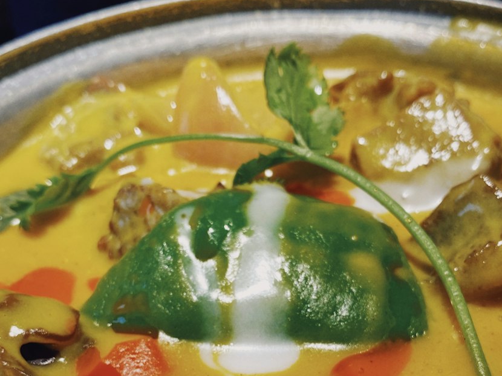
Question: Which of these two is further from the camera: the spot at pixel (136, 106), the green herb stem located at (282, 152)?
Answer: spot at pixel (136, 106)

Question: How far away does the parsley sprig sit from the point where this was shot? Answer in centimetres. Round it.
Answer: 31

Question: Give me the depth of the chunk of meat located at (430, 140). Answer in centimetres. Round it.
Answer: 32

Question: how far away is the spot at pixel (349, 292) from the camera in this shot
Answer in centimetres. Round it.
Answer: 27

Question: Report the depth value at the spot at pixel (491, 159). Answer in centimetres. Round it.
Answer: 31

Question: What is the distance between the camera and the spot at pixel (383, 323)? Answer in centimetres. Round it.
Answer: 27

